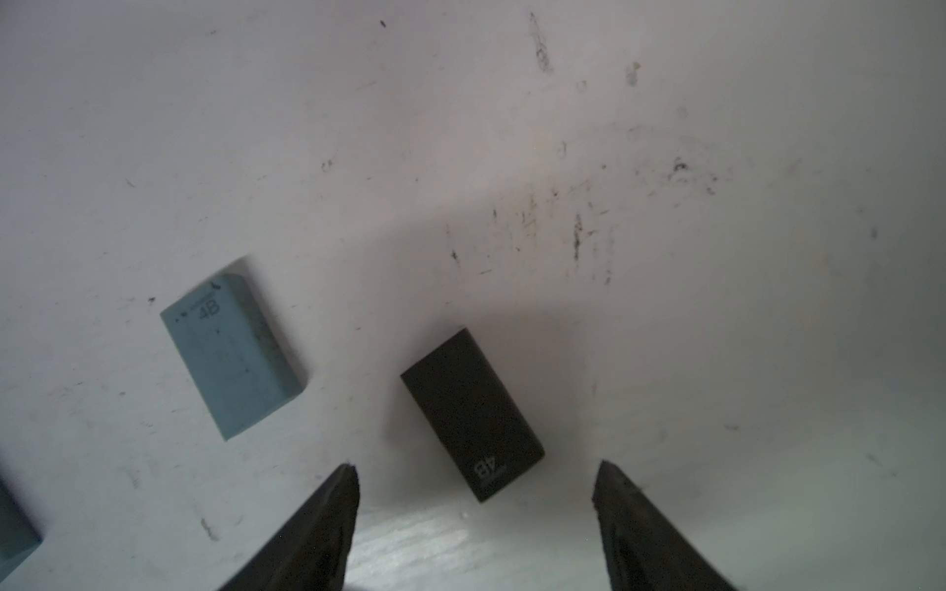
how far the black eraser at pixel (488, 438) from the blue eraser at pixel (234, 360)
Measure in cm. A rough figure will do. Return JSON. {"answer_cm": 8}
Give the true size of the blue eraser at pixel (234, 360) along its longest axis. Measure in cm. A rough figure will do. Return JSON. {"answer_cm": 4}
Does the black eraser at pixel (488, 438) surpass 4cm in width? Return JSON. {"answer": false}
